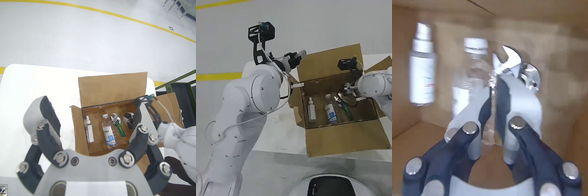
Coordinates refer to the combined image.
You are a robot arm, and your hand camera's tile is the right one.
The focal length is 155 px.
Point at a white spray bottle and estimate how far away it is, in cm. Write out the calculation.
Position in the image: (423, 75)
Edges: (422, 23), (422, 105)
Apparent size = 105 - 23 = 82 px
Real size ≈ 13.9 cm
Depth = focal length * real size / apparent size = 155 * 13.9 / 82 = 26.3 cm
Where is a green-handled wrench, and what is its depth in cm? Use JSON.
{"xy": [507, 61], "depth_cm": 21.6}
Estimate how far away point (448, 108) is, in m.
0.288
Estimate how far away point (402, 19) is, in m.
0.225
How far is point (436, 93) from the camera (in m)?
0.286
